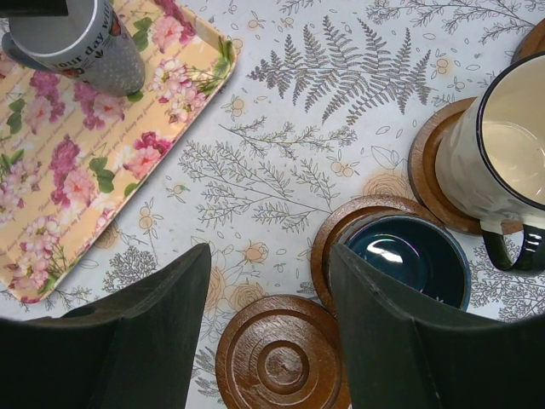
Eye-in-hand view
Q: Sweeping across the image from its right edge, which of the dark navy cup at (407, 247) or the grey-white cup at (86, 46) would the gripper draw level with first?
A: The dark navy cup.
Q: Which border of the image, right or left, is farther from the dark navy cup at (407, 247)?
A: Left.
